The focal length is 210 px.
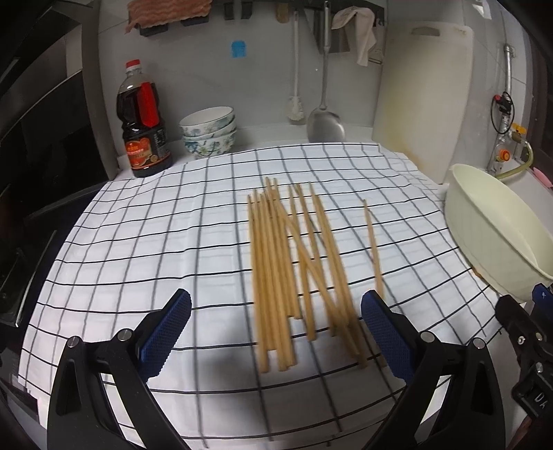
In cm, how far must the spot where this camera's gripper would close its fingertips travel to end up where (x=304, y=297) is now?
6.6

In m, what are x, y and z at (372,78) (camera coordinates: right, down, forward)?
(0.267, -0.424, 0.431)

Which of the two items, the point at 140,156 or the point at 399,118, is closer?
the point at 140,156

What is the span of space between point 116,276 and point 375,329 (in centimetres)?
26.3

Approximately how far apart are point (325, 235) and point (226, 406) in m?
0.202

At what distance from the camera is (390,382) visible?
11.8cm

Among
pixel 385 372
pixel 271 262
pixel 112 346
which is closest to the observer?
pixel 112 346

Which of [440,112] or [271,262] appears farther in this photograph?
[440,112]

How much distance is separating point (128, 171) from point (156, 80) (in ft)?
0.773

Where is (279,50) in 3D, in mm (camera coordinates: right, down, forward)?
(6, -419, 356)

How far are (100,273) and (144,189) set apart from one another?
0.627ft

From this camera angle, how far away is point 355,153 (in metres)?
0.413

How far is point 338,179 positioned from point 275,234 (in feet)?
0.590

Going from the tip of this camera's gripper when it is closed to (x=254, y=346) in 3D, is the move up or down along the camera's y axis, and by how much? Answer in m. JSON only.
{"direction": "down", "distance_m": 0.057}

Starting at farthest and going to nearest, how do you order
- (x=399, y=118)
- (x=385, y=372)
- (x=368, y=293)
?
1. (x=399, y=118)
2. (x=385, y=372)
3. (x=368, y=293)

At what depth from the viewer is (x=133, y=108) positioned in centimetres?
29.0

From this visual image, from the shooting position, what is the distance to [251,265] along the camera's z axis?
0.216m

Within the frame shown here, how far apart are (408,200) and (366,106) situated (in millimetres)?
361

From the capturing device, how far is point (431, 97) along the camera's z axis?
11.95 inches

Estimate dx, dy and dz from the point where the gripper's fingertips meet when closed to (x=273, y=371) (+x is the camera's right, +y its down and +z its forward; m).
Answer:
(-0.002, 0.071, 0.005)

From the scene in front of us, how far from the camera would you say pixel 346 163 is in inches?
15.64

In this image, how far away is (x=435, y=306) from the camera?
0.166 metres

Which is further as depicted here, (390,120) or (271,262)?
(390,120)

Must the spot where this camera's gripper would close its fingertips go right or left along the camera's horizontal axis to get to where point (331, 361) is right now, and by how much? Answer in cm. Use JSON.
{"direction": "right", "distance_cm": 4.3}

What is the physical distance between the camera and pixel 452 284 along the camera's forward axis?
183mm

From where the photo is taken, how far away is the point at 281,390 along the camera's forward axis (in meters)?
0.123

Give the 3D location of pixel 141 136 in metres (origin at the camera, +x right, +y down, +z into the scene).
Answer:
(-0.266, -0.188, 0.325)
